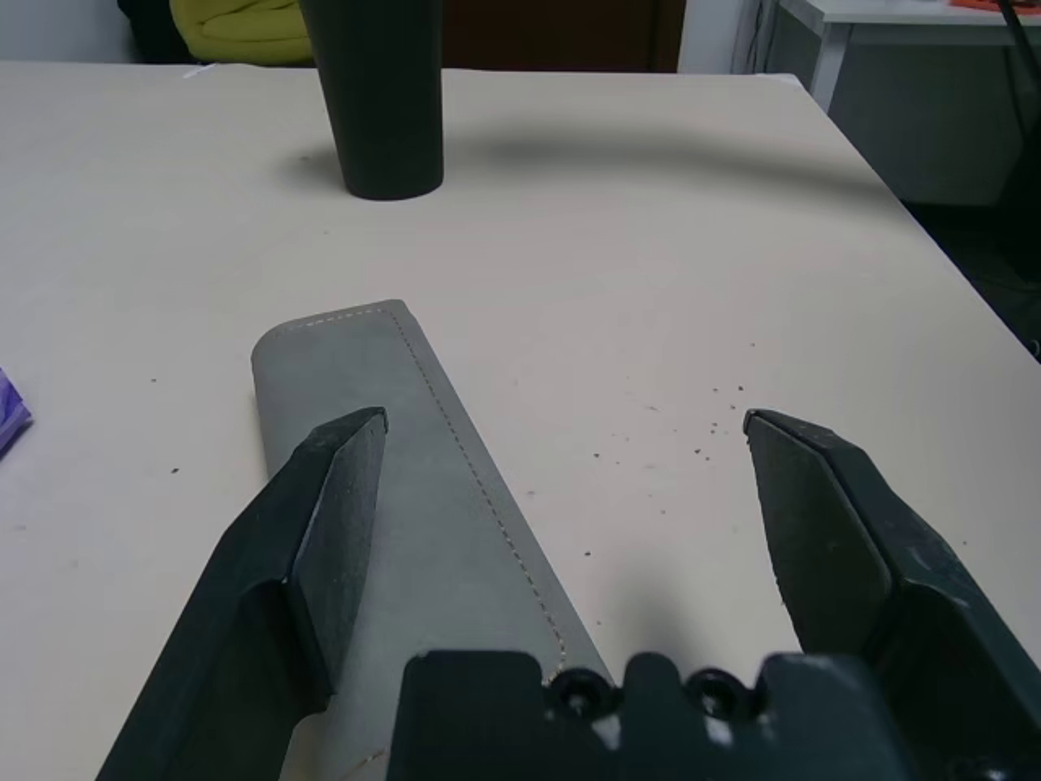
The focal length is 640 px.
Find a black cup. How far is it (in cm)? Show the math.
Position in the image: (378, 47)
Edge pixels: (325, 100), (439, 99)
Size in pixels = √((439 − 325)² + (100 − 99)²) = 114 px
Physical size ≈ 6.2 cm
Distance from the camera = focal length × physical size / size in pixels = 640 × 6.2 / 114 = 34.8 cm
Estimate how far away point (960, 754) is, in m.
0.069
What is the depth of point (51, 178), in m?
0.409
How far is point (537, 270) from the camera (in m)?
0.300
